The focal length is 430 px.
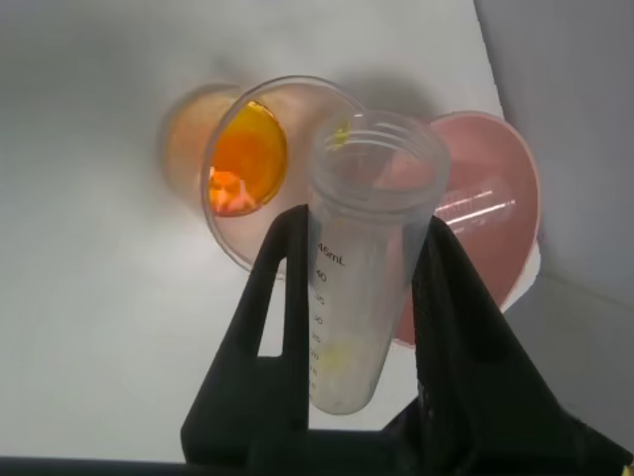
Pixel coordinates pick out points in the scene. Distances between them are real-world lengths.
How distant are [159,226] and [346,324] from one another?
0.164 m

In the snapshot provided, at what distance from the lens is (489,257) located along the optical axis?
0.314 meters

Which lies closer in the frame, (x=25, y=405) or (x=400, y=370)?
(x=25, y=405)

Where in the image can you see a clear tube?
[357, 265]

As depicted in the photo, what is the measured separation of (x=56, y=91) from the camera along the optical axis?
0.211 metres

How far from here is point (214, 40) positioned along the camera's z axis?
23.7 centimetres

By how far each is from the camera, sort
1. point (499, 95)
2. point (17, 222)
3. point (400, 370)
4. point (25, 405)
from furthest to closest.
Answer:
point (400, 370)
point (499, 95)
point (25, 405)
point (17, 222)

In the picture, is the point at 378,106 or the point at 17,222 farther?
the point at 378,106

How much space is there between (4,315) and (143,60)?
15.3 centimetres

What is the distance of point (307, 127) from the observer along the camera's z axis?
10.80 inches

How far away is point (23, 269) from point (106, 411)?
0.337 ft

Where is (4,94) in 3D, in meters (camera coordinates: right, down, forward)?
(-0.147, -0.067, 0.202)

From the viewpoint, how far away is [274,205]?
0.277m

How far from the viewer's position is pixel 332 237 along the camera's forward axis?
0.352 ft

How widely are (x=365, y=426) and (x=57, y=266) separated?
0.909 feet

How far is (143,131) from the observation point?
0.233 meters

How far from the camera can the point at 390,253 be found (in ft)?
0.351

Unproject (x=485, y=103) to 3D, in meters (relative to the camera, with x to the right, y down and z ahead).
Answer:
(0.135, -0.107, 0.341)
